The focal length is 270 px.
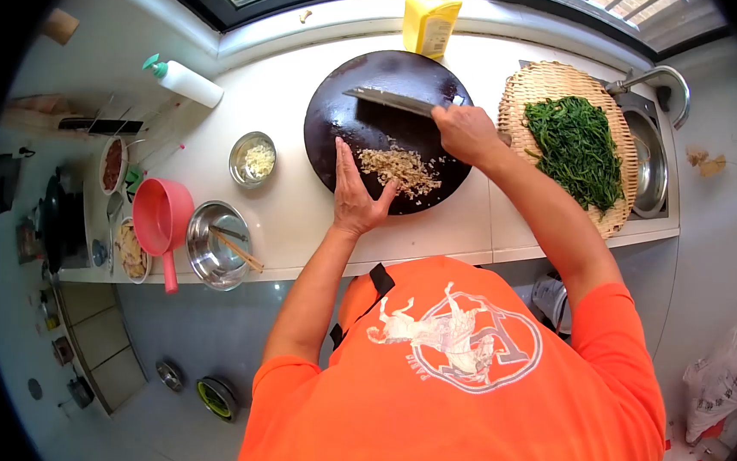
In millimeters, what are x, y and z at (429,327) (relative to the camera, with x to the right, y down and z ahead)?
(70, 112, 285)

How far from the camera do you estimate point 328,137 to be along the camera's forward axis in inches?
20.29

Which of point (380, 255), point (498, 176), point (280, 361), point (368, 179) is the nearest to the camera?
point (280, 361)

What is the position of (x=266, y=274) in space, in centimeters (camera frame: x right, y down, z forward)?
(-25.3, 10.5, 61.4)

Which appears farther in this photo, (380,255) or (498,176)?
(380,255)

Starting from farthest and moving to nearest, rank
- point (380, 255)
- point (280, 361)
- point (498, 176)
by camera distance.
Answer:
1. point (380, 255)
2. point (498, 176)
3. point (280, 361)

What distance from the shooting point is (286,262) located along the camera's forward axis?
62.3 cm

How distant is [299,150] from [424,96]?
31.2 centimetres

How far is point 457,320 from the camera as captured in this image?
0.28 metres

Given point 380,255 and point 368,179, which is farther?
point 380,255

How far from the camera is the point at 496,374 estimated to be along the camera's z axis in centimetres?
18.9

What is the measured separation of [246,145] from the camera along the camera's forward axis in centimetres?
59.9

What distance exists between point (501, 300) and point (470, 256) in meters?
0.25

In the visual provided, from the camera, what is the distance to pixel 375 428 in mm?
165

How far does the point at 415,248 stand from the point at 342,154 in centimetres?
25.8

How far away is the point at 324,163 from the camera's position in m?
0.53

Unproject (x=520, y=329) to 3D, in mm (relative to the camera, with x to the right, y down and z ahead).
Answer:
(167, 108, 242)

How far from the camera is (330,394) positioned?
0.709ft

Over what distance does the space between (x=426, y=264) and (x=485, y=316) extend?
165mm

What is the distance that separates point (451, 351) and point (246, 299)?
1564 mm

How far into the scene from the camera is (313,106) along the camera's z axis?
1.685 feet

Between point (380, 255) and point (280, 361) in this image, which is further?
point (380, 255)

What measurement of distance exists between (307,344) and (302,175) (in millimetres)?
389
